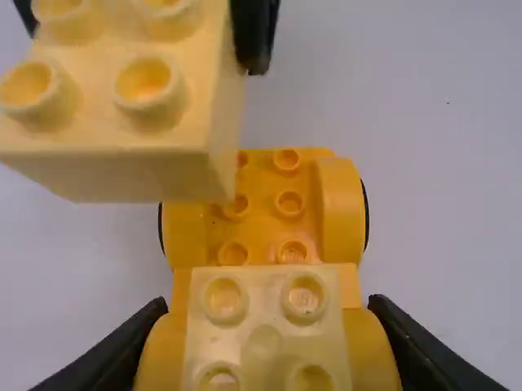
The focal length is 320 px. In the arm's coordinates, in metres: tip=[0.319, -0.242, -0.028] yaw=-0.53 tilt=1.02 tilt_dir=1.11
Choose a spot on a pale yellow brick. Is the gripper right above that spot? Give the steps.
Pale yellow brick: pixel (265, 336)
Spot straight below the gripper: (269, 313)
Error right in the image ≈ 0.002 m
Error up in the image ≈ -0.010 m
Image right, in the arm's axes = (cos(yaw), sin(yaw)) = (cos(-0.53), sin(-0.53)) = (0.863, -0.506)
Image up, in the arm's axes = (-sin(yaw), cos(yaw)) = (0.506, 0.863)
Move = error right × image right + error up × image up = 0.002 × (0.863, -0.506) + (-0.010) × (0.506, 0.863) = (-0.003, -0.010) m
Target = tip + move = (0.319, -0.242) + (-0.003, -0.010) = (0.316, -0.252) m
Length of the move = √((-0.003)² + (-0.010)²) = 0.010 m
Lined up (within 0.02 m)? 0.010 < 0.02, so yes
